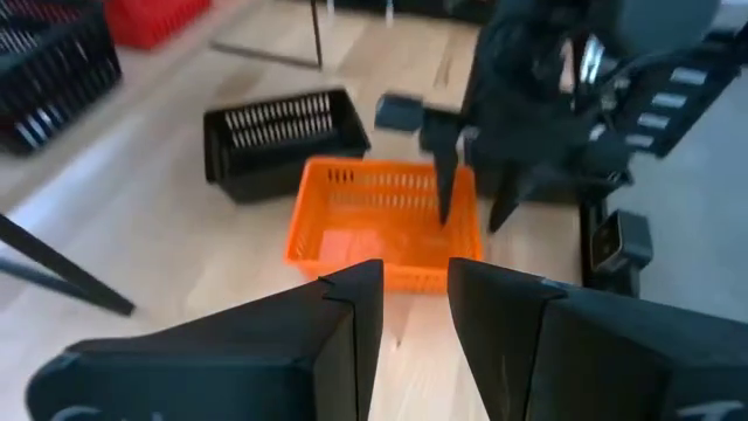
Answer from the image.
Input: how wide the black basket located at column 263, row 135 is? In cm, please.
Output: 15.4
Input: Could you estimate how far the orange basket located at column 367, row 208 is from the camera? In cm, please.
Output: 37.9
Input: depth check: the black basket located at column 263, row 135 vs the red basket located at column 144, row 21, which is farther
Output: black basket
